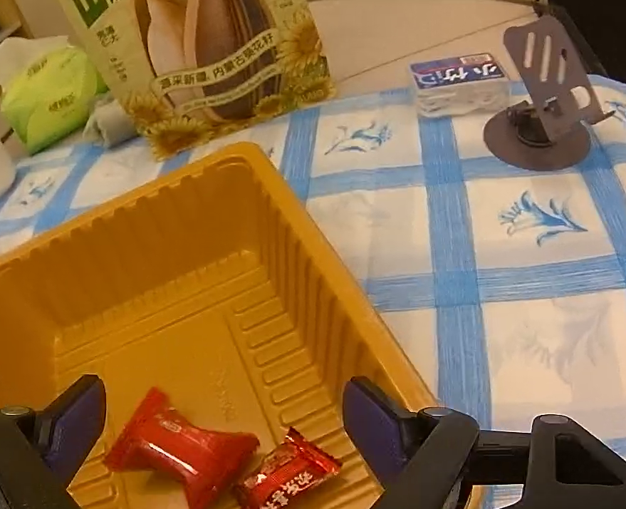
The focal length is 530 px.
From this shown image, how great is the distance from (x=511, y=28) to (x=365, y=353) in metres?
0.253

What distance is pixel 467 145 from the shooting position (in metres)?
0.402

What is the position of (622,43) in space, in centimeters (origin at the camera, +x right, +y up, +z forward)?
(51.0, 32.9, 70.3)

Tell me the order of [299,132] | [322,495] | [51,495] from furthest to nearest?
[299,132] > [322,495] > [51,495]

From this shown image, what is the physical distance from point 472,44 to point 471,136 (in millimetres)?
178

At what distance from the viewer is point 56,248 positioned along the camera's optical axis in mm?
326

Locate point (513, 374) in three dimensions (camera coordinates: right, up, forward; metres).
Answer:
(0.106, -0.061, 0.260)

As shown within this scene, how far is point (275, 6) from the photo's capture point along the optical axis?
424 mm

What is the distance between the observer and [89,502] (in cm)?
25.1

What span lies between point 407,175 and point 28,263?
0.278 meters

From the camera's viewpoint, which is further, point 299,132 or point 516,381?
point 299,132

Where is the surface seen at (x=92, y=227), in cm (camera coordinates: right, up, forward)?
(-14.5, 1.8, 33.0)

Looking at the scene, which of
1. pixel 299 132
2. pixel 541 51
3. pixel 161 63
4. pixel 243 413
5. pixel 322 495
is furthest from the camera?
pixel 299 132

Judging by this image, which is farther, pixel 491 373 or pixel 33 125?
pixel 33 125

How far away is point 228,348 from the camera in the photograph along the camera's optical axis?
315 millimetres

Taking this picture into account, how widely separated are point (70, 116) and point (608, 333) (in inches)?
23.56

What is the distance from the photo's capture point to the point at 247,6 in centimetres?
41.5

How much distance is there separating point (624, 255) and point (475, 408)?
0.462 feet

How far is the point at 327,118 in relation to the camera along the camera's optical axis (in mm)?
473

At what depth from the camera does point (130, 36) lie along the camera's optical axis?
0.401 metres

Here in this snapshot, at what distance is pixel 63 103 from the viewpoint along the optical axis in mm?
574

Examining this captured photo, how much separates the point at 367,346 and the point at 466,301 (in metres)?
0.107

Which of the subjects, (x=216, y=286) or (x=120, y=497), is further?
(x=216, y=286)
